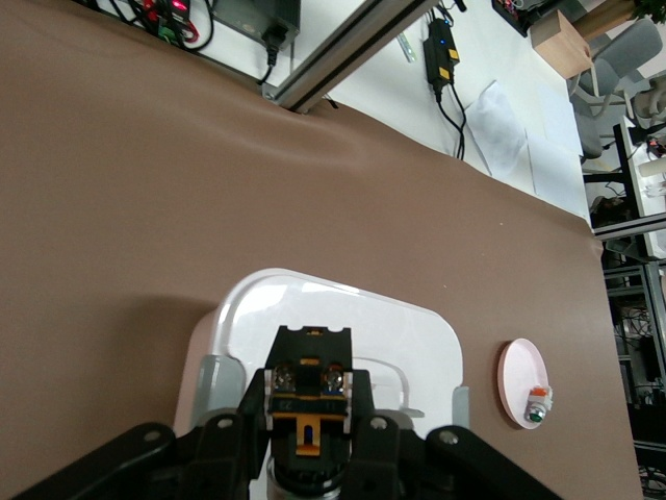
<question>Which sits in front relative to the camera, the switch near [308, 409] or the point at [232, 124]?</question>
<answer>switch near [308, 409]</answer>
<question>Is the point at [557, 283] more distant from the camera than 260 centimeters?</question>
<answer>No</answer>
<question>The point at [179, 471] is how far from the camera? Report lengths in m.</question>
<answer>0.106</answer>
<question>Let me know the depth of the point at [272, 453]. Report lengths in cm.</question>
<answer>12.9</answer>
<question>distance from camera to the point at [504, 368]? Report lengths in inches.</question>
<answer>31.7</answer>
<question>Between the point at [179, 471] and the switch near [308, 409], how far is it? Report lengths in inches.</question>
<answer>1.5</answer>
